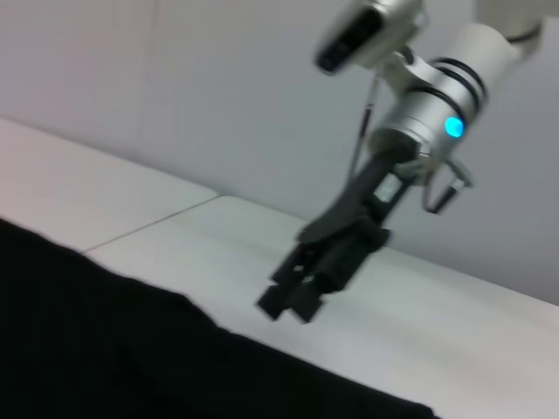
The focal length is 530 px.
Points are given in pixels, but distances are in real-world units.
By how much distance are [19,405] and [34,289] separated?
5.89 inches

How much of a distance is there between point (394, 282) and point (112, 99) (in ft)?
1.842

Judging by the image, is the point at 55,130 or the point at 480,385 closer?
the point at 480,385

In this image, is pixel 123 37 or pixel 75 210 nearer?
pixel 75 210

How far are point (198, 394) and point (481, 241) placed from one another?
557 millimetres

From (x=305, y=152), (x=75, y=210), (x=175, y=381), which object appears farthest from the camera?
(x=305, y=152)

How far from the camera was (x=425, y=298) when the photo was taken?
0.674 m

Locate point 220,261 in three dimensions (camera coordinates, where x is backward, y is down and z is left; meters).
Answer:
(-0.625, 0.058, 0.062)

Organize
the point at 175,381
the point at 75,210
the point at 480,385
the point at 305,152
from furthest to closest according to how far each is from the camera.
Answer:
the point at 305,152 > the point at 75,210 > the point at 480,385 > the point at 175,381

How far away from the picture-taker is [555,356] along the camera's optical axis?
1.970ft

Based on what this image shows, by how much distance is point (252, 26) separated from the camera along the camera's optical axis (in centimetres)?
81.6

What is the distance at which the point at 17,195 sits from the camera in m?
0.662

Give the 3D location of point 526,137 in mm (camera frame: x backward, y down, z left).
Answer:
(-745, -104, -350)

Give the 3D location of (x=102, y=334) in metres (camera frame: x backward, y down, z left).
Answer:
(-0.422, 0.097, 0.134)

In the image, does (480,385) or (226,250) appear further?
(226,250)

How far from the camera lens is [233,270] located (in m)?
0.610

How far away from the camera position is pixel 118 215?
2.235 ft

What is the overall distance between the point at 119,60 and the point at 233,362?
2.093 ft

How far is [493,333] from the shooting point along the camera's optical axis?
62.2 centimetres

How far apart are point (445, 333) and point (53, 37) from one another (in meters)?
0.780

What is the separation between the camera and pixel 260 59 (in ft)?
2.705

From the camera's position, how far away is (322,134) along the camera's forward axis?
2.702 feet

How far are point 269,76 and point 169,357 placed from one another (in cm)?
53.0
